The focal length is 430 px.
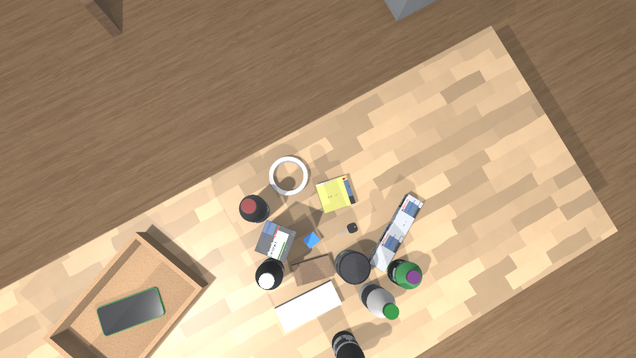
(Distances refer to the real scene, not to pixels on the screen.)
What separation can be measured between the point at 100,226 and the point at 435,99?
1.50 m

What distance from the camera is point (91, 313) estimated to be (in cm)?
103.2

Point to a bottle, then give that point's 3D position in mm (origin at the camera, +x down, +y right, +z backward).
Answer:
[404, 273], at (213, 196, -974)

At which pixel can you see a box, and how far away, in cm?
(312, 270), 104.9 cm

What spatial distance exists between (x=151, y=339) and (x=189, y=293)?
0.14m

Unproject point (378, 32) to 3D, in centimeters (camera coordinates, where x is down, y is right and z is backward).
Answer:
(-69.3, 28.7, -204.6)

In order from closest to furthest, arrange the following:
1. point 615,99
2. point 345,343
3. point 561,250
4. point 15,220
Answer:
point 345,343 < point 561,250 < point 15,220 < point 615,99

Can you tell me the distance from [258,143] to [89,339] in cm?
110.7

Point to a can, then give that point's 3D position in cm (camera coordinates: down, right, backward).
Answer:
[352,266], at (19.7, 7.8, -97.4)

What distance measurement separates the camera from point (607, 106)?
206.8cm

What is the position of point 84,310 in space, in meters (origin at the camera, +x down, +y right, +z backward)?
(0.312, -0.556, -1.033)

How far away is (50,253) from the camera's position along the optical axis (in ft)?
6.06

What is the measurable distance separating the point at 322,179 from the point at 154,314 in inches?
20.47

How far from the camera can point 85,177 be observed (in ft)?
6.20

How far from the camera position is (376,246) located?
1080mm

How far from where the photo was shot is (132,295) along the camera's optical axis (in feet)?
3.39

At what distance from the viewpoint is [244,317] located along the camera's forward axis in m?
1.05

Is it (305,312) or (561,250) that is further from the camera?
(561,250)

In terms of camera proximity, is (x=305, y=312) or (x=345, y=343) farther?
(x=305, y=312)

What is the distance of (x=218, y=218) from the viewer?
1078 millimetres
